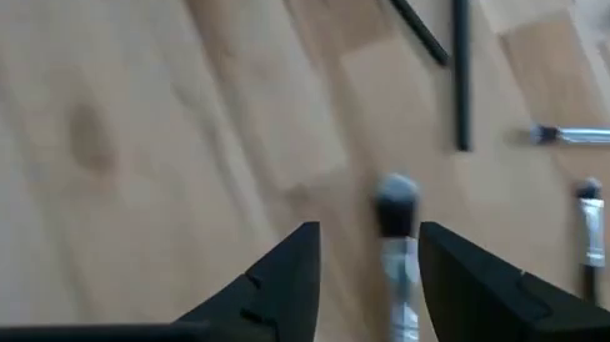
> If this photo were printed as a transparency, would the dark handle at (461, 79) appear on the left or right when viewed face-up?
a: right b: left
a
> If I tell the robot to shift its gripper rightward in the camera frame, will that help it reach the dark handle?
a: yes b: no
a
